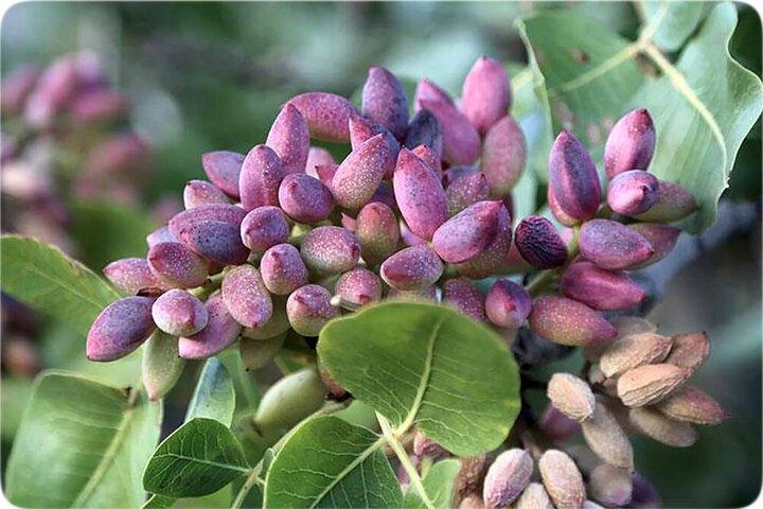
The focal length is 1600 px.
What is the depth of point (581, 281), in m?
0.40
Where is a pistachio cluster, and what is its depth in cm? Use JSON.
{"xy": [426, 248], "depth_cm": 38.2}
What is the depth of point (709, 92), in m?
0.45
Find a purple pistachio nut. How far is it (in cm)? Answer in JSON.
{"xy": [419, 195], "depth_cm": 38.1}
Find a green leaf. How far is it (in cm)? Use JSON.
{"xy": [426, 372], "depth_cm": 36.1}
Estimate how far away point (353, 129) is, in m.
0.40
